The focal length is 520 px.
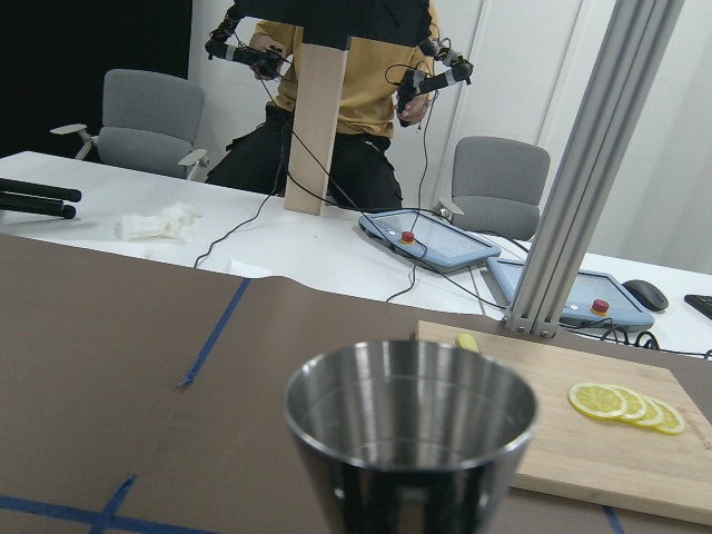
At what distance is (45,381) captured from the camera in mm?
478

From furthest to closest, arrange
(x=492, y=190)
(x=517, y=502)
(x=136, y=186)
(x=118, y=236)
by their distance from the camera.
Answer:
1. (x=492, y=190)
2. (x=136, y=186)
3. (x=118, y=236)
4. (x=517, y=502)

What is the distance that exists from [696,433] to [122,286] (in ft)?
2.234

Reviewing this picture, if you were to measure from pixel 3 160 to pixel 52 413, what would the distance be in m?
1.120

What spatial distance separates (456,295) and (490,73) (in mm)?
1686

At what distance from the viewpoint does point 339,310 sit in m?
0.683

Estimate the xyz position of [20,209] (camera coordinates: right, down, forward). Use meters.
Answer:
(-0.628, -0.113, 0.963)

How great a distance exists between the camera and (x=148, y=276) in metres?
0.681

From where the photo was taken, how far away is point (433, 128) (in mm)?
2467

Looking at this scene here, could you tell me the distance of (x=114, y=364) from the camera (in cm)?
51.5

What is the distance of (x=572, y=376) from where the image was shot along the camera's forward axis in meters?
0.605

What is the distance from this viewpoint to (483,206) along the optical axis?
218.1 centimetres

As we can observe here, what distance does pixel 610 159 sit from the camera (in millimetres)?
607

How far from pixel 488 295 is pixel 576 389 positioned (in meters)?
0.494

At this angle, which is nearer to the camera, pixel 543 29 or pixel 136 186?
pixel 136 186

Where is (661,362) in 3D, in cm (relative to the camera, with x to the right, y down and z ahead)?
(41.7, 12.6, 70.6)

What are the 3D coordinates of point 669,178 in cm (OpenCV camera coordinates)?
(153.4, -44.9, 253.3)

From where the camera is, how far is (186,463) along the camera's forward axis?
422mm

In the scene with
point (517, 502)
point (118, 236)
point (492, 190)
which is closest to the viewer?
point (517, 502)

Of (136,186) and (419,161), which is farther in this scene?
(419,161)

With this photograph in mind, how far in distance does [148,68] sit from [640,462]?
2386mm

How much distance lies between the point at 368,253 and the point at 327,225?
0.168 metres

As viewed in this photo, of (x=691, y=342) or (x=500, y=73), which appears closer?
(x=691, y=342)
